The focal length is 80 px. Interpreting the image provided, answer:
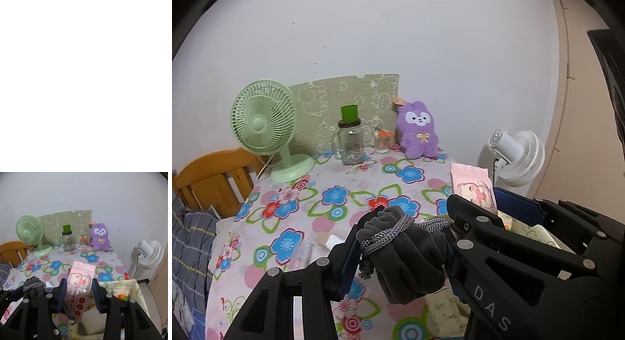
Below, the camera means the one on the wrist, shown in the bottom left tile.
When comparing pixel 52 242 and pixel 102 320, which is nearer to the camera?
pixel 102 320

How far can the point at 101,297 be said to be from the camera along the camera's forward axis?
0.07m

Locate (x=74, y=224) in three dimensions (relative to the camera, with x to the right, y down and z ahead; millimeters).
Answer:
(-74, -256, 601)

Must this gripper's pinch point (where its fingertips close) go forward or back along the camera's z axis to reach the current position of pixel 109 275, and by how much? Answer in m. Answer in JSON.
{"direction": "forward", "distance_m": 0.232}

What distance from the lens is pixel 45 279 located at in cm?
34.4

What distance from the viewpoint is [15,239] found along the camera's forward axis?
61.2cm

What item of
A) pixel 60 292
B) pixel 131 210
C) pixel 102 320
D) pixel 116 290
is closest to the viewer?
pixel 60 292

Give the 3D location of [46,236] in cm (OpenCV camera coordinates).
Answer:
(-33.6, -17.7, 64.4)

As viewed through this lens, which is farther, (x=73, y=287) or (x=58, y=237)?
(x=58, y=237)

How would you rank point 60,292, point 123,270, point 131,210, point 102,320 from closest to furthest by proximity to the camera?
point 60,292, point 102,320, point 123,270, point 131,210

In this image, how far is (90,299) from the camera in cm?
24.0

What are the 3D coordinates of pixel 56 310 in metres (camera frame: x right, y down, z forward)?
(-0.026, 0.052, 0.060)

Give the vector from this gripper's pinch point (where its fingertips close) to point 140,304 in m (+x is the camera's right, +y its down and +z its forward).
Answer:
(0.164, 0.082, 0.018)

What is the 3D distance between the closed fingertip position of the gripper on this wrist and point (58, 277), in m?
0.27

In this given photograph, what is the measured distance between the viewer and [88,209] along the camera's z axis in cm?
53.6

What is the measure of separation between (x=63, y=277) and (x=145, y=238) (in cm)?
85.0

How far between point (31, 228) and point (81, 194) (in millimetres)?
428

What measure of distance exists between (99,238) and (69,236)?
0.21 meters

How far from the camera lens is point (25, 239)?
0.41 metres

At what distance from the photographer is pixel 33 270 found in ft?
1.31

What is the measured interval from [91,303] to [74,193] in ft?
2.23

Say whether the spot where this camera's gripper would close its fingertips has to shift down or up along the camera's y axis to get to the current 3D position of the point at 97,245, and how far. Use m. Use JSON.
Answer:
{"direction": "up", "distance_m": 0.118}

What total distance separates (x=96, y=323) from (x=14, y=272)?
0.56 m

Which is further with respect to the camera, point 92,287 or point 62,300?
point 92,287

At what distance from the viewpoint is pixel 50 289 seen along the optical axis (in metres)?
0.11

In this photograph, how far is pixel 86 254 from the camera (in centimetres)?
52.6

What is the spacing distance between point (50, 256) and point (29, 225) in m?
0.26
